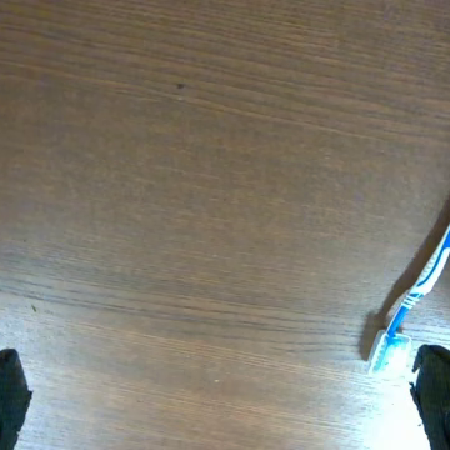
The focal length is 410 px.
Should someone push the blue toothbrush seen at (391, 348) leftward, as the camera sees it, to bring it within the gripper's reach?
yes

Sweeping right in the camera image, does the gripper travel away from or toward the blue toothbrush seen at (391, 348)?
toward

